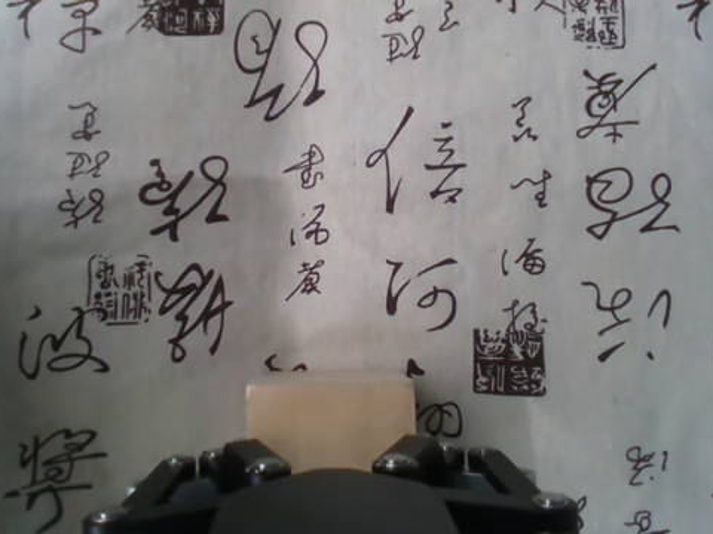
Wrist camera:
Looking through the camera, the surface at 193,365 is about 0.289 m away.
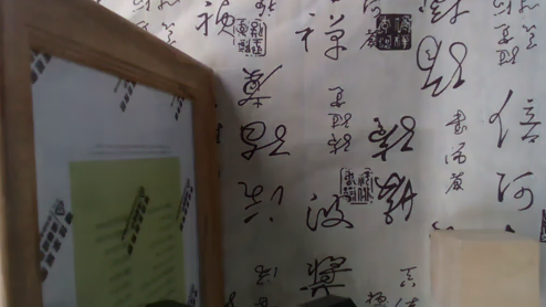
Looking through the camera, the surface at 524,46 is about 0.430 m away.
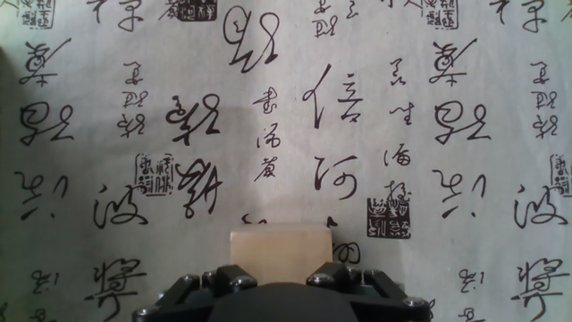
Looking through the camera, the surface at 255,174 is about 0.293 m away.
